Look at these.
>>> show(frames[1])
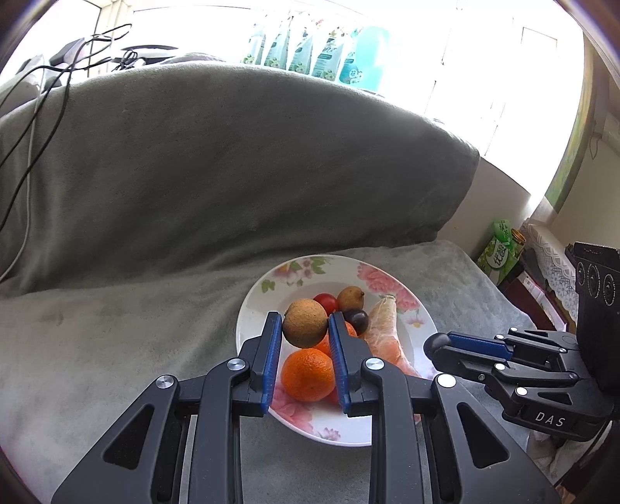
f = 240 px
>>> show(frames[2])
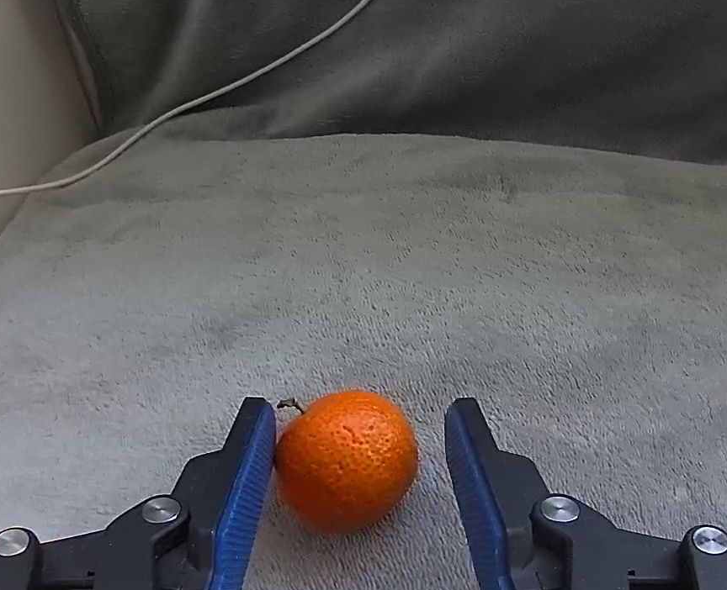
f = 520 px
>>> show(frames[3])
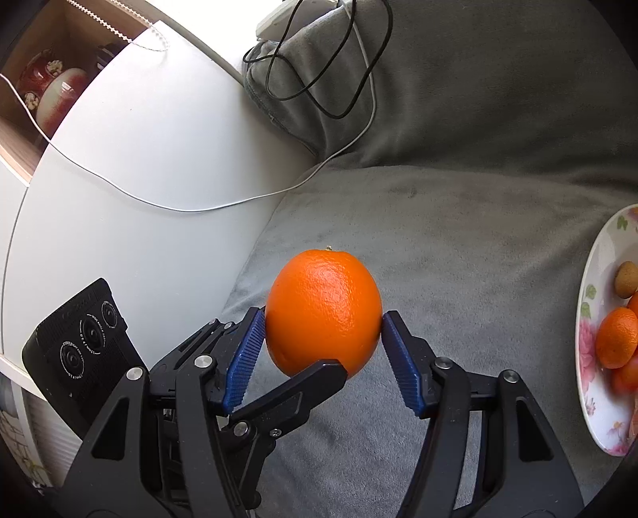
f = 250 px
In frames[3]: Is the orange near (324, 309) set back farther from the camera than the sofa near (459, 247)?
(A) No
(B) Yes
A
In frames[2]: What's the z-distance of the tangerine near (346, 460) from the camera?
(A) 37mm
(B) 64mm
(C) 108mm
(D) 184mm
C
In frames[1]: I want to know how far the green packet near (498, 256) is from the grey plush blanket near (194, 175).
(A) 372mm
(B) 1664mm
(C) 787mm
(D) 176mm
C
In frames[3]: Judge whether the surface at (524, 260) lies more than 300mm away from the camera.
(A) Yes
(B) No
B
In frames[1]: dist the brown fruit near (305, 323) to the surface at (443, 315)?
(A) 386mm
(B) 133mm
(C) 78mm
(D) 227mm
D
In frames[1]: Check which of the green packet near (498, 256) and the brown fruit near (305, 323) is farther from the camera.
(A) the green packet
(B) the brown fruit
A
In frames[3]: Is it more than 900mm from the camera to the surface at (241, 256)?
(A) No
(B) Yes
A
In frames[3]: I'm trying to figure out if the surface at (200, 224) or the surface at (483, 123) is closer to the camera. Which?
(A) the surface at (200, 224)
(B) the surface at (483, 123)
B
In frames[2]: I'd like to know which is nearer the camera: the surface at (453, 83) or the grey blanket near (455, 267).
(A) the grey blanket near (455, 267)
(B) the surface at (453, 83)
A
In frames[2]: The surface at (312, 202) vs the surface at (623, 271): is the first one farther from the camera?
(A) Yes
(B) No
A
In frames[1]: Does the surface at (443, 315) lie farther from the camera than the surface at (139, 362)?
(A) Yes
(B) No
A
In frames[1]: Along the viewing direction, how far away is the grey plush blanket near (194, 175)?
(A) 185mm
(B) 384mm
A
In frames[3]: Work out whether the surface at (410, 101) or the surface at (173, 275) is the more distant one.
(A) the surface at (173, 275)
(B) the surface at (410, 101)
A
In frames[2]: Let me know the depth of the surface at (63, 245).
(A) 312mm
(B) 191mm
B
